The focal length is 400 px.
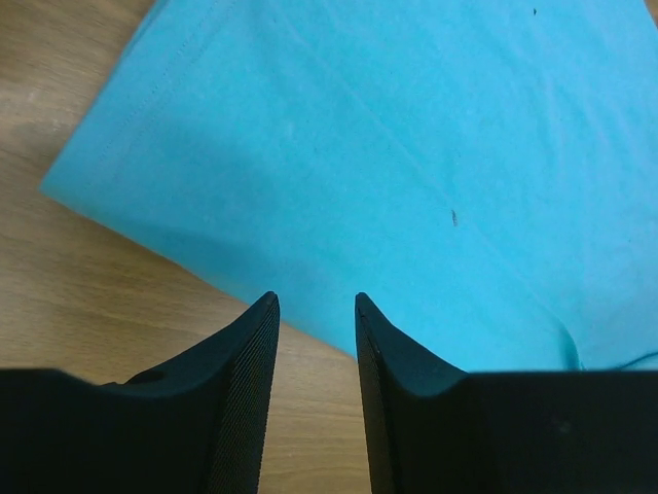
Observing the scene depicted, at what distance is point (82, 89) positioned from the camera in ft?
0.51

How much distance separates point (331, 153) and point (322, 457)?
0.18 m

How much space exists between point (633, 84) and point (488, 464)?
38.0 cm

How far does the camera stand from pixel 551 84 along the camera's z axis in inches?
10.47

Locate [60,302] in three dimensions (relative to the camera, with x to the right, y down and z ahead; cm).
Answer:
(-11.2, 2.1, 16.5)

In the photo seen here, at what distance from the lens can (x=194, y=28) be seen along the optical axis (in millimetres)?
166

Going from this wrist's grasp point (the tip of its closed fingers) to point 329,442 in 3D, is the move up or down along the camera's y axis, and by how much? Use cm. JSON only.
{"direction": "down", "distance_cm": 9.6}

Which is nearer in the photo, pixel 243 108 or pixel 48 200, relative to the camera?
pixel 48 200

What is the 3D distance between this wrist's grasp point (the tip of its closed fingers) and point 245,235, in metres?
0.06

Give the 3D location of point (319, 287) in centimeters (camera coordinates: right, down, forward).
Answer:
(-0.7, 1.9, 21.8)

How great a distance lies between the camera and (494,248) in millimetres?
272

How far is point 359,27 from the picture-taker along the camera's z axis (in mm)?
198

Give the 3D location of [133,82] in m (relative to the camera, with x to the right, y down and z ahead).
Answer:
(-0.080, -0.068, 0.161)

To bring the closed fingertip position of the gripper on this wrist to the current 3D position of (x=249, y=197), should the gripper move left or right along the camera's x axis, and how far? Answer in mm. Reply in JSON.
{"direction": "left", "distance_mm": 33}

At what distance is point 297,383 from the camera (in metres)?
0.22

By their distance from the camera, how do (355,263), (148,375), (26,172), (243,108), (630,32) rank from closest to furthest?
(148,375)
(26,172)
(243,108)
(355,263)
(630,32)

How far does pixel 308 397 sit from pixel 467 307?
0.12 meters

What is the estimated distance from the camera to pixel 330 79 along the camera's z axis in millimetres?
197

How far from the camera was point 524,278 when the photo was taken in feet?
0.96

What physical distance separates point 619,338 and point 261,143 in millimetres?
377

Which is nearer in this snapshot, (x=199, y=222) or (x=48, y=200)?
(x=48, y=200)

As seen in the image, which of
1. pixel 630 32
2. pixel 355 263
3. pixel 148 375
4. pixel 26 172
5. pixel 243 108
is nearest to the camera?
pixel 148 375

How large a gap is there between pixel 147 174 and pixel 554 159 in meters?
0.26

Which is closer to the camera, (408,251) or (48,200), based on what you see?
(48,200)

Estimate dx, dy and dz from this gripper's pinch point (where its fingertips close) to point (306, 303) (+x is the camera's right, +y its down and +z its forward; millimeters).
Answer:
(-7, 9, 67)

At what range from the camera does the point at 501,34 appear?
0.783 ft

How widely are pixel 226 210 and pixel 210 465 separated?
136mm
